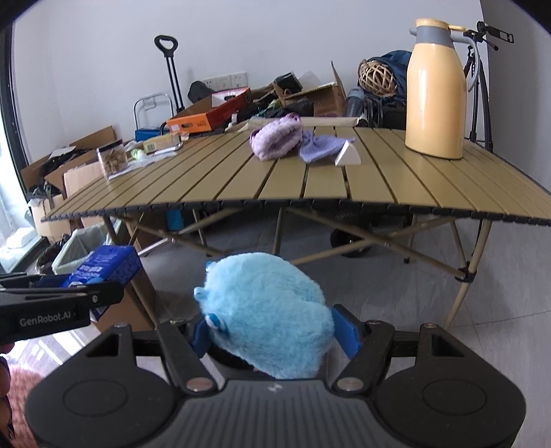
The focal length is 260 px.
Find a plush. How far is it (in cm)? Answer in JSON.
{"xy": [265, 310], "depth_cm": 11.4}
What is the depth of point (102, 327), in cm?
69.1
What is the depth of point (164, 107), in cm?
127.3
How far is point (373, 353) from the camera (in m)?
0.071
